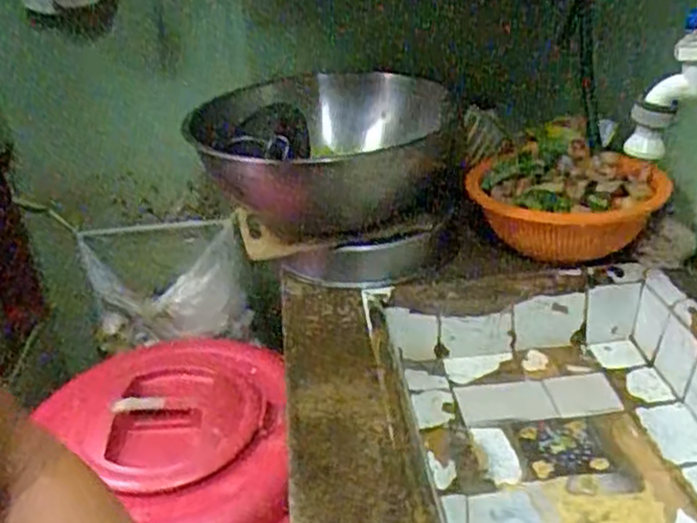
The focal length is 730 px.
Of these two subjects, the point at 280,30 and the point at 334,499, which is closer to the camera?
the point at 334,499

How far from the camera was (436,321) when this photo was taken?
1083 mm

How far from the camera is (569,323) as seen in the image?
1.09 metres

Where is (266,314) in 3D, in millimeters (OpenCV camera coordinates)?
(-153, 99, 1364)

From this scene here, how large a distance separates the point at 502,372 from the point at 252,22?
643 mm

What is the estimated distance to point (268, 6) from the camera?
1.08m

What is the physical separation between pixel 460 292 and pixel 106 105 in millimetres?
692

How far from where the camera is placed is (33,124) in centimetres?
129.6

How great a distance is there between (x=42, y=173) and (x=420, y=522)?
0.96 metres

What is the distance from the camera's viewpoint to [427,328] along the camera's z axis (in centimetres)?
108.8

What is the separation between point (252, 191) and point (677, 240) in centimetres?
62.9

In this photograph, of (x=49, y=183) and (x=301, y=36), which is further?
(x=49, y=183)

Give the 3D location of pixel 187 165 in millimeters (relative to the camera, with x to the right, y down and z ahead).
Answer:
(-283, -168, 1293)

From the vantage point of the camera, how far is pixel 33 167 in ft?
4.32

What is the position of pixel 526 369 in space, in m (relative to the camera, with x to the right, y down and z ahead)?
(0.258, 0.156, 1.063)

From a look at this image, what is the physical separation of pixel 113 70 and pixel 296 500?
0.84m

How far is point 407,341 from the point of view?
1090mm

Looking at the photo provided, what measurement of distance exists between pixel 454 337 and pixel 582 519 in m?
0.33

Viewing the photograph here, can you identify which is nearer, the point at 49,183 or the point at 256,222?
the point at 256,222

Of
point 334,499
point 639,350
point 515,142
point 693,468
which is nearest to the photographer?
point 334,499

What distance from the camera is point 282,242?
3.586 feet

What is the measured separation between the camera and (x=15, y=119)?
128.8 cm

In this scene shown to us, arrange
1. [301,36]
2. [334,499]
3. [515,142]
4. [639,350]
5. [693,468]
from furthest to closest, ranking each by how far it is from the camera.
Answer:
[515,142]
[301,36]
[639,350]
[693,468]
[334,499]
